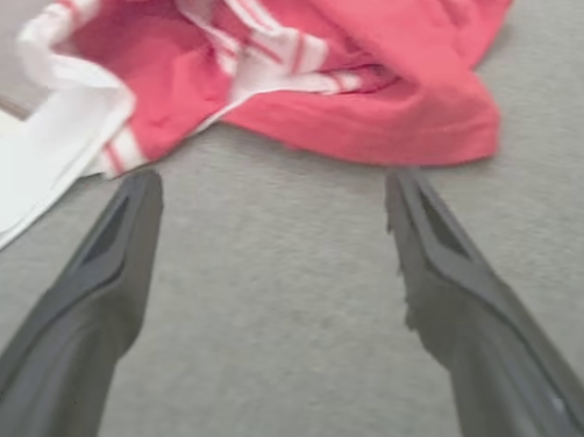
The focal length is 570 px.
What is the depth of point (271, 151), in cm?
24.5
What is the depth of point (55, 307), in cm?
7.5
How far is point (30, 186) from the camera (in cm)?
23.3
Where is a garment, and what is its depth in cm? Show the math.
Location: (253, 27)
Opposite edges: (18, 48), (497, 30)
Apparent size = √((497 - 18)² + (48 - 30)²) = 479 px
Physical size ≈ 23.6 cm
Distance from the camera = focal length · physical size / apparent size = 570 · 23.6 / 479 = 28.1 cm
